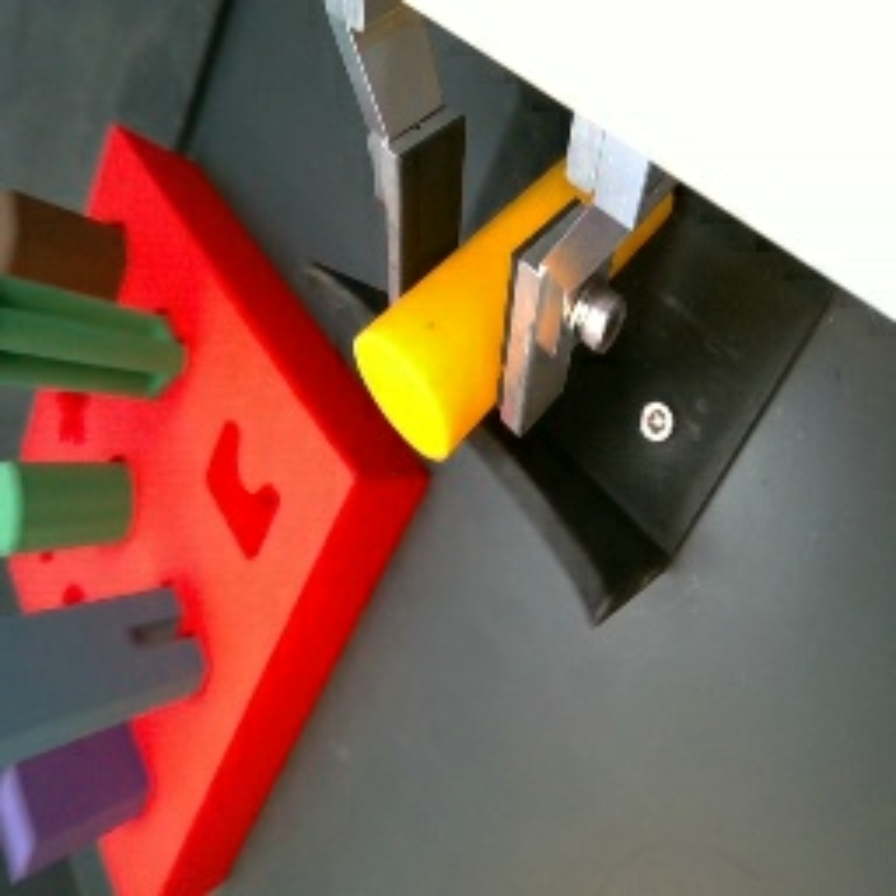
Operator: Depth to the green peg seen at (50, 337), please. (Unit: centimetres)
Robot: ~20.9 cm
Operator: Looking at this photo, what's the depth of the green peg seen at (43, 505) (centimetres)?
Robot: ~24.4 cm
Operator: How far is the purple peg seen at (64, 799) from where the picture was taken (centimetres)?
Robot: ~23.9 cm
